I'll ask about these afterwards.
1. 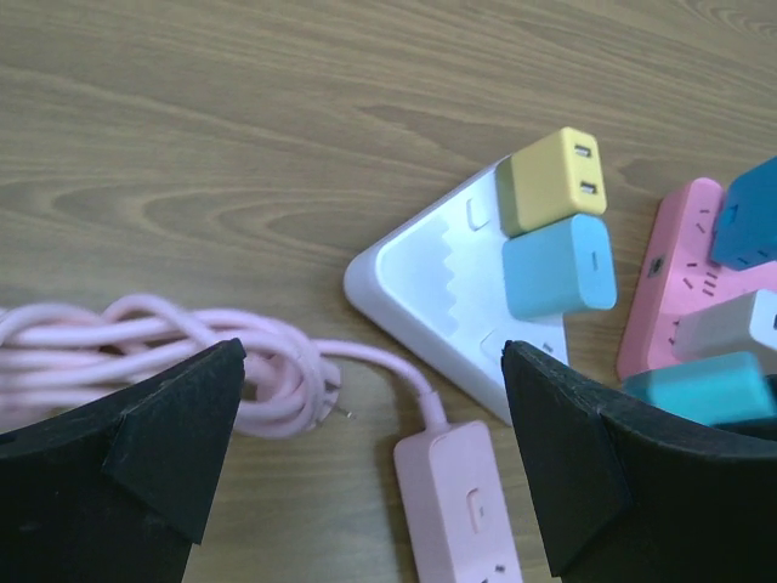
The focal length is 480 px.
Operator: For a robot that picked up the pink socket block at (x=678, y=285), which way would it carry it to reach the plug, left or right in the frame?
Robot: left
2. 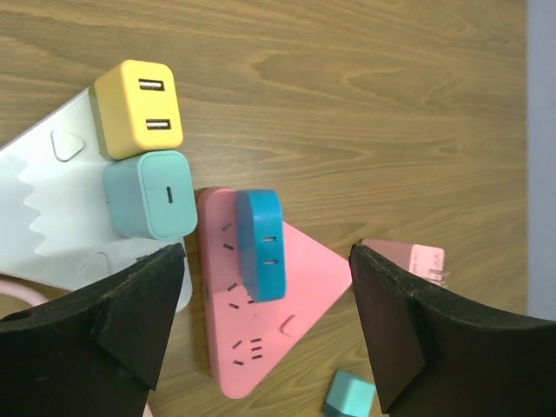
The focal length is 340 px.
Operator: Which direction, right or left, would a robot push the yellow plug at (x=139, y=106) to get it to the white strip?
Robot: left
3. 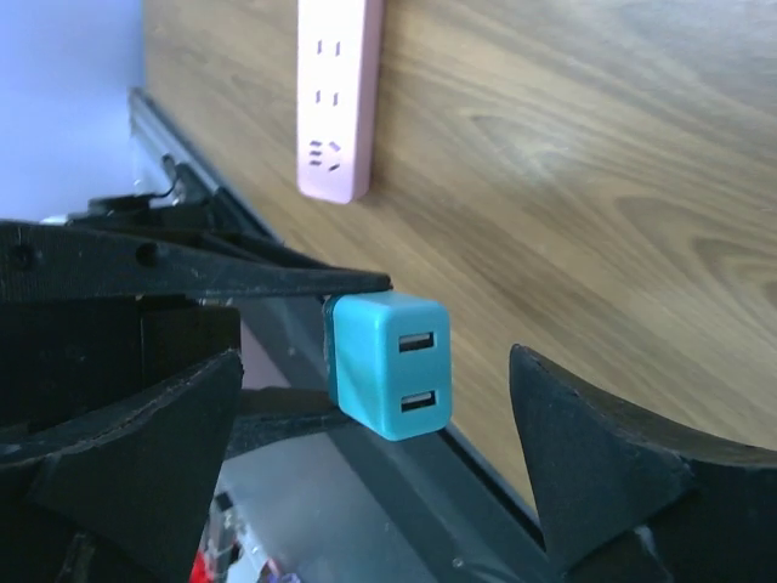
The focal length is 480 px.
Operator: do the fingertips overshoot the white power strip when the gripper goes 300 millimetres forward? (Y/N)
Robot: Y
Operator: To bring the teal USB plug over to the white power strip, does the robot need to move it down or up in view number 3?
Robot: up
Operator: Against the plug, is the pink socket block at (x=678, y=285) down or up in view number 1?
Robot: up
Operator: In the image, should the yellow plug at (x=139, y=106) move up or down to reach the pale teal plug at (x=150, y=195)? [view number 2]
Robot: down
